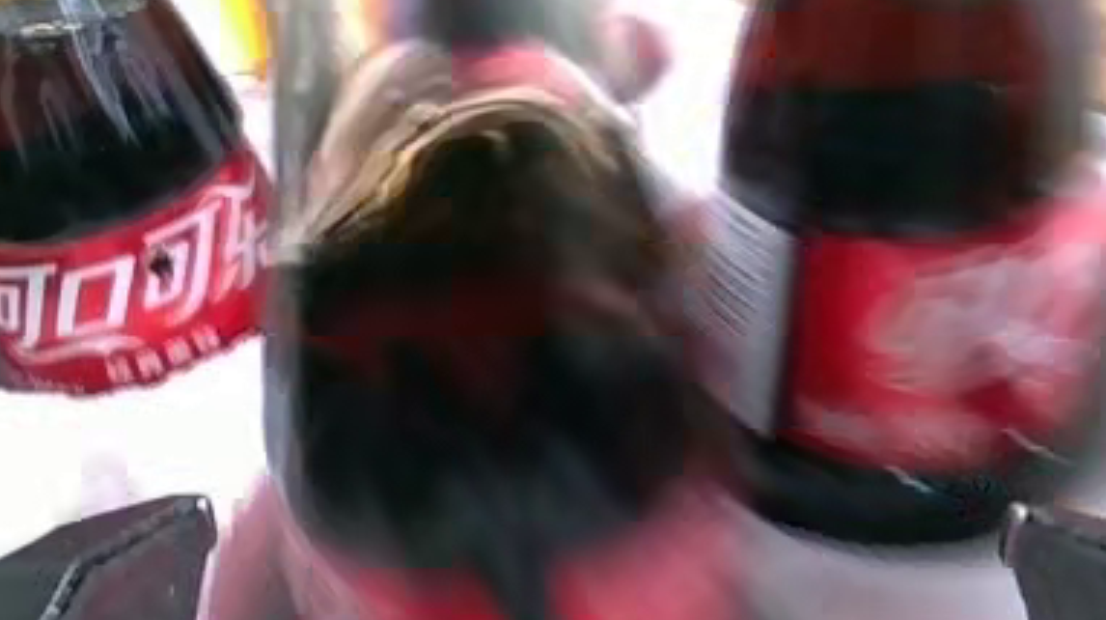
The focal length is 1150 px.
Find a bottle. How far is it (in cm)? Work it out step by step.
Pixel: (910, 288)
Edge pixels: (725, 151), (1101, 174)
Size in the image = √((1101 − 725)² + (174 − 151)²) = 377 px
Real size ≈ 4.5 cm
Distance from the camera = focal length × real size ÷ size in the image = 1150 × 4.5 ÷ 377 = 13.7 cm
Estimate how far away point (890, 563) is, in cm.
15.2
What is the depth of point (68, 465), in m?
0.15
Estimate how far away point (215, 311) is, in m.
0.17
